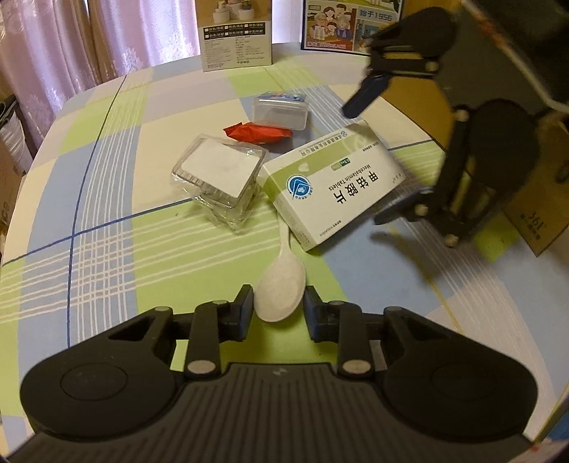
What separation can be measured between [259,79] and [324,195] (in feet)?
0.981

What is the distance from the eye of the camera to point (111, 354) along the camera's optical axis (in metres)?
0.057

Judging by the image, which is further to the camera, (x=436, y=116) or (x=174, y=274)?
(x=436, y=116)

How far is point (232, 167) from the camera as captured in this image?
8.31 inches

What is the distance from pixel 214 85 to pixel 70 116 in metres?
0.293

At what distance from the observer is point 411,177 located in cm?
25.4

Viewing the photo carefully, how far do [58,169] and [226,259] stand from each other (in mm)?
288

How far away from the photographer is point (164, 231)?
21.0 centimetres

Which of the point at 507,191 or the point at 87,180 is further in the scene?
the point at 87,180

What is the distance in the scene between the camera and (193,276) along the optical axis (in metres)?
0.186

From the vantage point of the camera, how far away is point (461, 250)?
0.650ft

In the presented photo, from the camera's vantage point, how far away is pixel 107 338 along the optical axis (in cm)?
6.4

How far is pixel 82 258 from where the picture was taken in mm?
189

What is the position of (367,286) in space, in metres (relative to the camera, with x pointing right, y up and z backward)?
(0.064, -0.043, -0.182)

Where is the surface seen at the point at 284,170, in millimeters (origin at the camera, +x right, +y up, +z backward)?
(3, 41, -190)

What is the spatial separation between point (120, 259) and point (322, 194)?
172 millimetres

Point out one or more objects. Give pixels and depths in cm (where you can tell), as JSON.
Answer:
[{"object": "small clear case", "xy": [281, 112]}, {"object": "tablet box", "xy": [334, 185], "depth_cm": 19.6}, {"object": "clear lidded tub", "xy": [221, 178]}, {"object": "checked tablecloth", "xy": [107, 199], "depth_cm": 23.0}, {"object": "red packet", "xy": [261, 134], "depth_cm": 25.1}]

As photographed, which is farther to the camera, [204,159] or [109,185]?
[109,185]
